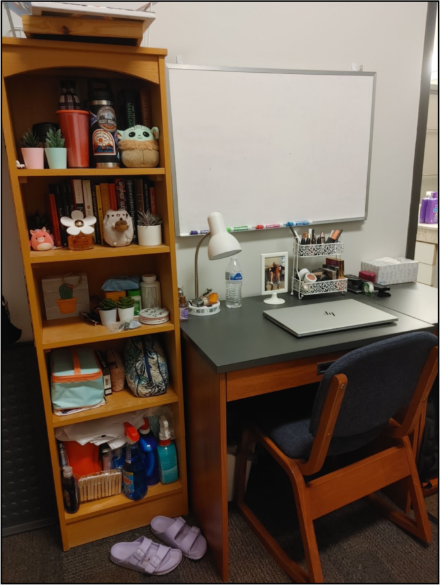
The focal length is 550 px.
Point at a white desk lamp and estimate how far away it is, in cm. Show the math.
Pixel: (214, 253)
Endpoints: (201, 315), (222, 215)
Apparent size = √((222 - 201)² + (315 - 215)²) = 102 px
Physical size ≈ 35.4 cm
Depth = focal length × physical size / apparent size = 550 × 35.4 / 102 = 190.9 cm
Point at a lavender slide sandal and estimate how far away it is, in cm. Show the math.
Pixel: (146, 556)
Endpoints: (110, 552), (179, 561)
Apparent size = √((179 - 110)² + (561 - 552)²) = 70 px
Physical size ≈ 24.0 cm
Depth = focal length × physical size / apparent size = 550 × 24.0 / 70 = 188.6 cm
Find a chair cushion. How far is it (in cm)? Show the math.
Pixel: (304, 439)
Endpoints: (263, 431), (375, 438)
Apparent size = √((375 - 263)² + (438 - 431)²) = 112 px
Physical size ≈ 36.8 cm
Depth = focal length × physical size / apparent size = 550 × 36.8 / 112 = 180.7 cm
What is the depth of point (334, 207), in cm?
237.0
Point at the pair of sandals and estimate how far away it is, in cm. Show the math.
Pixel: (161, 552)
Endpoints: (112, 561), (204, 537)
Apparent size = √((204 - 112)² + (561 - 537)²) = 95 px
Physical size ≈ 32.7 cm
Depth = focal length × physical size / apparent size = 550 × 32.7 / 95 = 189.3 cm
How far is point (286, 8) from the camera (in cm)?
206.9
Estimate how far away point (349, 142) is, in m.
2.32
